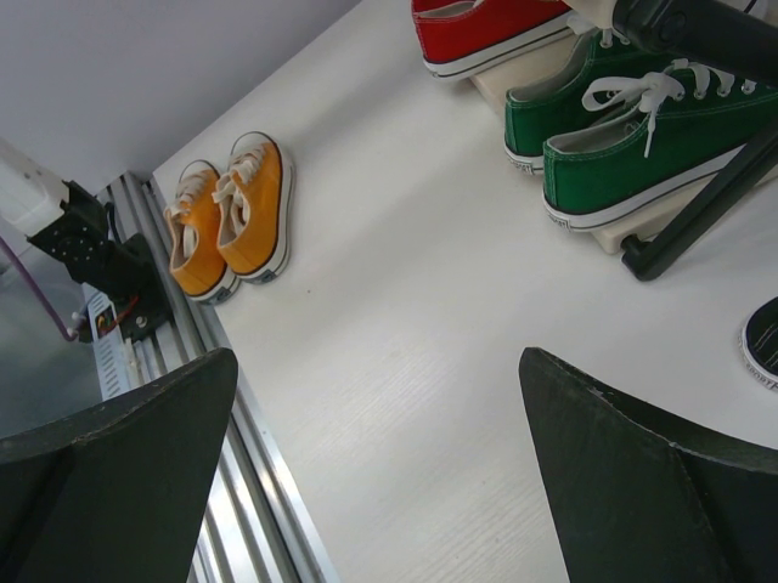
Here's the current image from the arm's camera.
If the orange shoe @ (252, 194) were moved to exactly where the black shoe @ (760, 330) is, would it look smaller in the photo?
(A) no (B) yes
A
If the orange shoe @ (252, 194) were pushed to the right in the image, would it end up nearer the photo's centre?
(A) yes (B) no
A
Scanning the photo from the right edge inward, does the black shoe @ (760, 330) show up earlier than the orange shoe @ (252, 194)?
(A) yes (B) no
A
